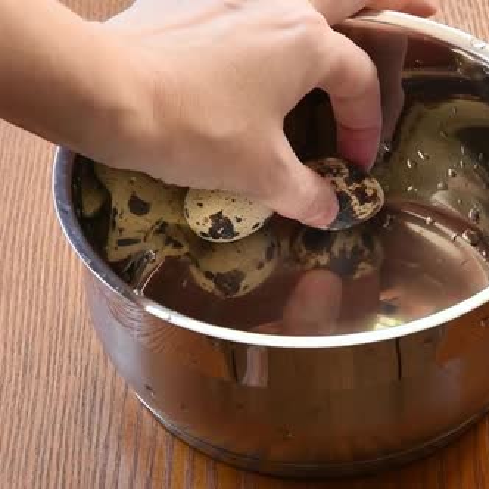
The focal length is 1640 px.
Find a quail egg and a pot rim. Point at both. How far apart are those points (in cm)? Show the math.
Quail egg: at (223, 215), depth ≈ 58.7 cm
Pot rim: at (405, 329), depth ≈ 49.4 cm
Gap in the image plane ≈ 7.6 cm
Depth gap = 58.7 - 49.4 = 9.3 cm
Distance = √(gap in the image plane² + depth gap²) = √(7.6² + 9.3²) = 12.0 cm
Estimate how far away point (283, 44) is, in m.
0.53
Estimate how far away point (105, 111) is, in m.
0.48
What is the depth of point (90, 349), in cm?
59.4
